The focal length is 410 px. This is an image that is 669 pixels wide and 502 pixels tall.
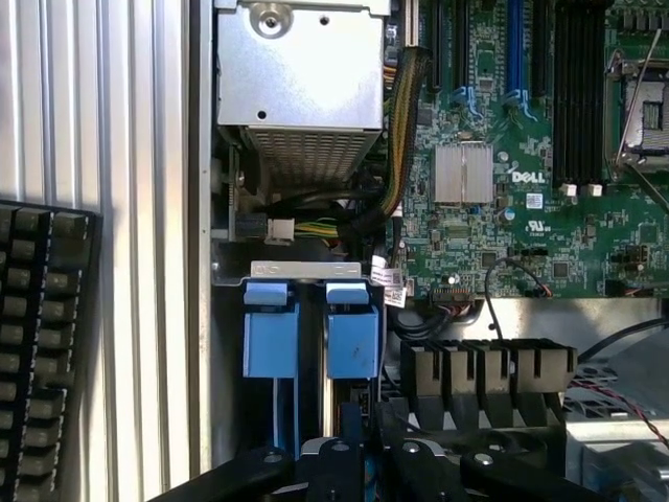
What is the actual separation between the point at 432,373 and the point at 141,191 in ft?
0.807

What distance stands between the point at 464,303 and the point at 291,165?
16.8 cm

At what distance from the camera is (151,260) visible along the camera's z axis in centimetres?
31.4

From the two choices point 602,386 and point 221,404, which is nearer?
point 221,404

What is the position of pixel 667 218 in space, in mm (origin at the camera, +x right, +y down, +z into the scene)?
(263, -30, 320)

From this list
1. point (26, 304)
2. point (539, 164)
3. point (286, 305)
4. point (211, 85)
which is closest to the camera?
point (211, 85)

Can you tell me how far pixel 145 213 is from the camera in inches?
12.31

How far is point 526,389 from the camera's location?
236 mm

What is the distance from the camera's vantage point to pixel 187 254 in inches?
12.48

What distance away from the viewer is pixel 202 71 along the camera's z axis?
0.146 m

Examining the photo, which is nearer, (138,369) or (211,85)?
(211,85)

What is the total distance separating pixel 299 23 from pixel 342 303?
10.9 cm

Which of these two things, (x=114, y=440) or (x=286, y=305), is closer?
(x=286, y=305)

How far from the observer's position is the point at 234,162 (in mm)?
174

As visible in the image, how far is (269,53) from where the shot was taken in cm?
15.2

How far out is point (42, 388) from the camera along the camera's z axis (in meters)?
0.281

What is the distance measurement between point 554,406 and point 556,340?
0.109 m

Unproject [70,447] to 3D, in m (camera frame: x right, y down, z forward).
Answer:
(-0.193, 0.140, 0.298)

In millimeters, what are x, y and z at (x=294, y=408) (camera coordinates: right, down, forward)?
(-20, 76, 204)

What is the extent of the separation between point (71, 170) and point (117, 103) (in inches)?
2.43

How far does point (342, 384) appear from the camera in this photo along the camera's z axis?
17.2 cm

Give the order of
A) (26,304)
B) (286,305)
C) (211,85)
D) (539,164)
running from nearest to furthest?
(211,85), (286,305), (26,304), (539,164)

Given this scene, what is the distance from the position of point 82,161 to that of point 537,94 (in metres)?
0.345
